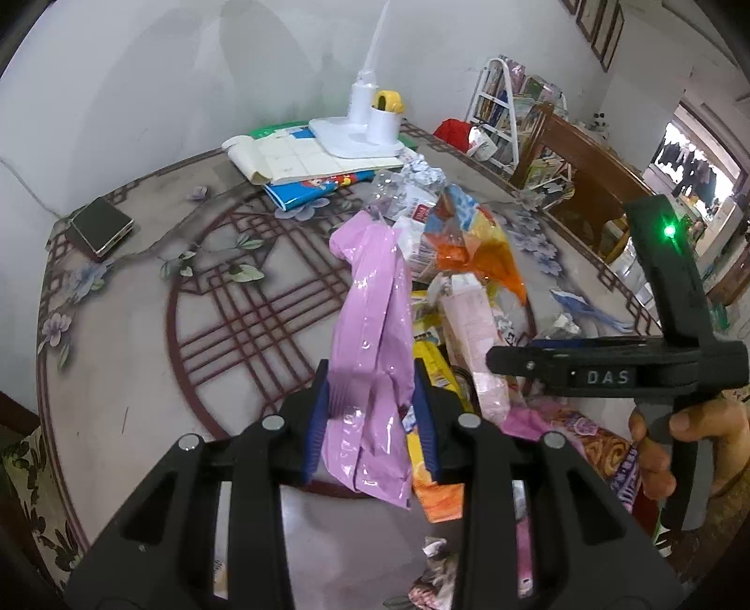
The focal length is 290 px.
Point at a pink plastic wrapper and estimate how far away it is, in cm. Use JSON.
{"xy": [371, 338], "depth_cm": 11.5}
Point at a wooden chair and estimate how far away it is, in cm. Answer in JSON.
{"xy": [586, 174], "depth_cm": 44.9}
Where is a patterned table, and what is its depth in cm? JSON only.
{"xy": [141, 338], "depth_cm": 22.1}
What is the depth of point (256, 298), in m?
0.276
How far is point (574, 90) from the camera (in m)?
1.289
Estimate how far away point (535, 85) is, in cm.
86.4
